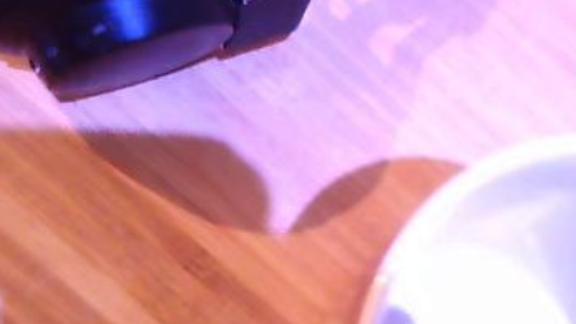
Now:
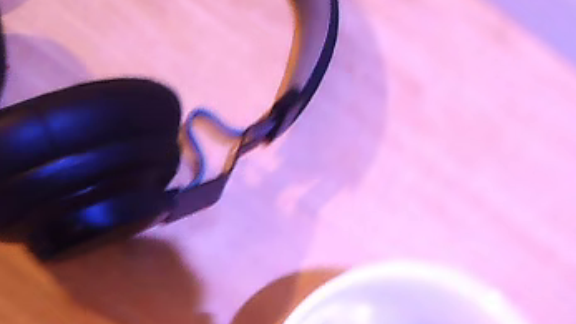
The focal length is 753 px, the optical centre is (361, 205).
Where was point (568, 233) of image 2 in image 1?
out of view
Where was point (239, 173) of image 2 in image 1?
[323, 1]
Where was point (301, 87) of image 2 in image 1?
out of view
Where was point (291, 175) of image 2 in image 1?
[390, 10]
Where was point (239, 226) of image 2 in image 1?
[319, 72]
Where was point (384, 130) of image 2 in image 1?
out of view
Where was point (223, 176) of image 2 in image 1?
out of view
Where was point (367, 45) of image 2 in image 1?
out of view
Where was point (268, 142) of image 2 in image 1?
out of view
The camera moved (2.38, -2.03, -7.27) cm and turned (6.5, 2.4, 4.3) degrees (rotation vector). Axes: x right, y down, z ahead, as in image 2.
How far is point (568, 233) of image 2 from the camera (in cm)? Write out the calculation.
Same point in image 1: out of view, so can't triangulate
Depth by eye ≈ 33.0 cm
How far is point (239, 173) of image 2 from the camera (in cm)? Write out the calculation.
Same point in image 1: (323, 1)
Lens distortion: small
Corrected for the turn = (323, 1) rotated by (-6.5, -2.4, -4.3) degrees = (281, 94)
Disparity in y = 94 − 173 = -79 px
Pixels from centre = 94 − 205 = -111 px
Depth = (focal length × move down − pixels from centre × move ahead) ÷ disparity = (753 × (-2.03) − (-111) × (-7.27)) ÷ (-79) = (-1528.59 − 806.97) ÷ (-79) = -2335.56 ÷ (-79) = 29.6 cm
